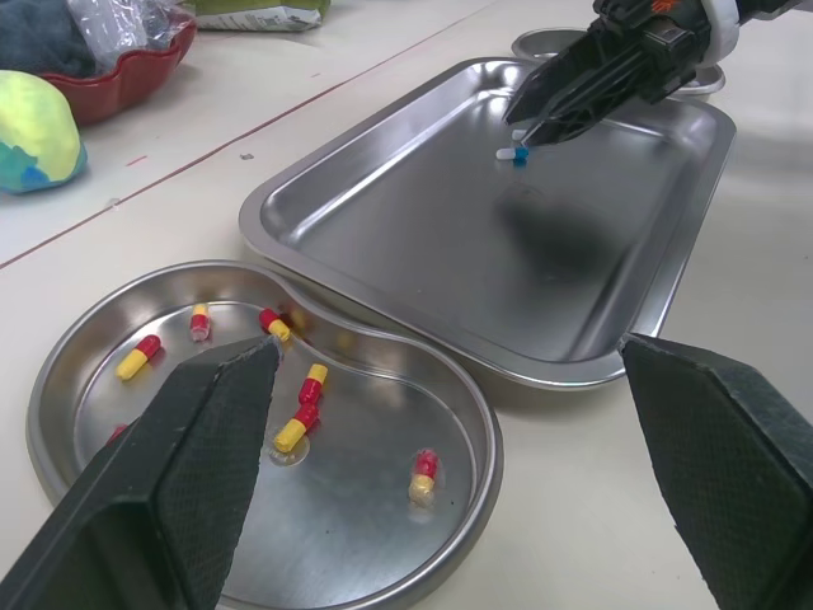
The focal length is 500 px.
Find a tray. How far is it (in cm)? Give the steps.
Pixel: (524, 267)
Opposite edges: (336, 139), (681, 272)
Span in the image = √((681 − 336)² + (272 − 139)²) = 370 px
Physical span ≈ 20.9 cm
Distance = focal length × physical span / span in the image = 500 × 20.9 / 370 = 28.2 cm
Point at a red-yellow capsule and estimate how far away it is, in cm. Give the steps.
Pixel: (147, 346)
Opposite edges: (118, 376), (158, 337)
Span in the image = √((158 − 118)² + (376 − 337)²) = 56 px
Physical span ≈ 2.2 cm
Distance = focal length × physical span / span in the image = 500 × 2.2 / 56 = 19.6 cm
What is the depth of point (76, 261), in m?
0.255
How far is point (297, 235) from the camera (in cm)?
27.2
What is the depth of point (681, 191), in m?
0.298
